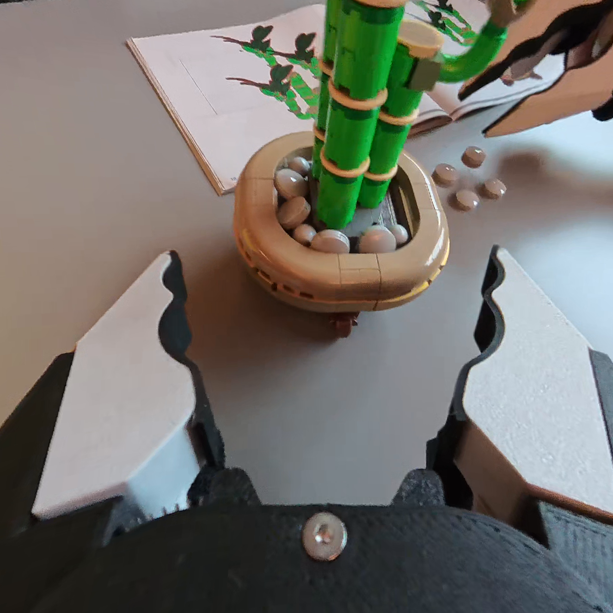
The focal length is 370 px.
Which of these is closer to the viewer: the spot at pixel column 284, row 218 or the spot at pixel column 77, row 106?
=> The spot at pixel column 284, row 218.
what is distance of the spot at pixel column 391, row 4 to the camera
=> 8.2cm.
farther from camera: the spot at pixel column 258, row 181 than the spot at pixel column 143, row 215? Return a boolean.
=> False
what is distance of the spot at pixel column 376, row 136 to the camera
=> 12.9cm.
If I'm looking through this camera, how far away is the spot at pixel column 112, row 596?
=> 5.0cm.
